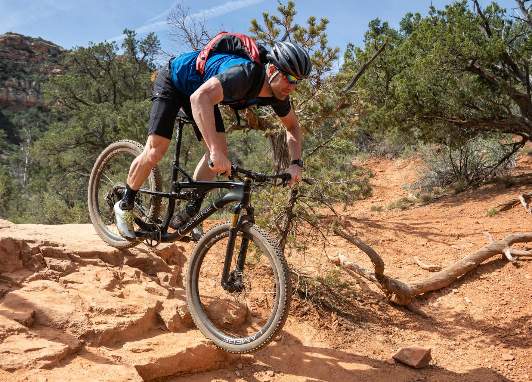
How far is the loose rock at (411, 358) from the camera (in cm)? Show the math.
Edge pixels: (392, 357), (431, 357)
Physical size ≈ 33.4 cm
Apparent size = 431 − 392 = 39 px
Focal length ≈ 390 px
Depth = focal length × physical size ÷ apparent size = 390 × 33.4 ÷ 39 = 334.0 cm
